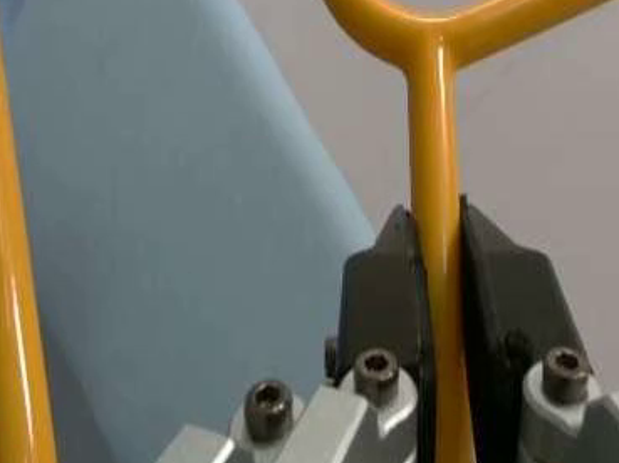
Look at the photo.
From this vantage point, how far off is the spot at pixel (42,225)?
79.8 centimeters

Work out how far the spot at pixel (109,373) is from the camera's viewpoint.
75.3 centimeters

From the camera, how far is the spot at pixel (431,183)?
12.6 centimeters

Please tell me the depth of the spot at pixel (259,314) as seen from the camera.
72.2 centimeters

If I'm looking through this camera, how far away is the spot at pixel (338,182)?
74.9 centimeters

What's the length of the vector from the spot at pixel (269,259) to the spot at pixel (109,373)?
23.9 centimeters

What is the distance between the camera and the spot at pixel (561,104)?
71.7 centimeters

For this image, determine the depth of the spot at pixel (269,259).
72.6 centimeters

